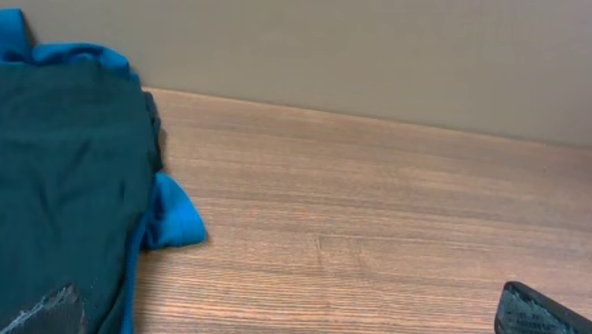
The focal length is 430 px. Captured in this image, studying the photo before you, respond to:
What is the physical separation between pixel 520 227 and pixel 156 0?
51.1 cm

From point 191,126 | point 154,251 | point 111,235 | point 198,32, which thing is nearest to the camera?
point 111,235

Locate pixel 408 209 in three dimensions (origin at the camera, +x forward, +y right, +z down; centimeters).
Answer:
(45.7, 11.9, 4.4)

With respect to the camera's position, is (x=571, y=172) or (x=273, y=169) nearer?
(x=273, y=169)

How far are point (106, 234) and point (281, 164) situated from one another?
0.769ft

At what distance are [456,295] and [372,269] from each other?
0.072m

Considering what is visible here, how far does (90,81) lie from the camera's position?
48.5 centimetres

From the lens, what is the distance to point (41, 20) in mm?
546

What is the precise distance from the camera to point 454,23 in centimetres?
57.5

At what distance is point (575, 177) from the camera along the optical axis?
0.602 meters

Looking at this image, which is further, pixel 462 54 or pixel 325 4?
pixel 462 54

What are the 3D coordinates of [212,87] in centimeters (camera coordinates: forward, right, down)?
(61.3, -12.0, -11.4)

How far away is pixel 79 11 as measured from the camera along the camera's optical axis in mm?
541

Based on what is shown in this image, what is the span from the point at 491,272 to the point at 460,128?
33.1 cm

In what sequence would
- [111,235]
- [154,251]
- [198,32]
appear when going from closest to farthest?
[111,235] → [154,251] → [198,32]

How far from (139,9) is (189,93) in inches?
5.05

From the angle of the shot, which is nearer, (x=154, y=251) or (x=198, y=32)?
(x=154, y=251)

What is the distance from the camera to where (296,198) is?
0.436 m

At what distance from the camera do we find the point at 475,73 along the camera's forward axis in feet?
2.033

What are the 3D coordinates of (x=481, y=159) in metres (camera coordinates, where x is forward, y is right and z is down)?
(0.599, 0.260, -0.011)

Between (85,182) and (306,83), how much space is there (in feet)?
1.192

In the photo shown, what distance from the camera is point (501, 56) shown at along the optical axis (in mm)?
606

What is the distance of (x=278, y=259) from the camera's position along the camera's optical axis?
357 millimetres
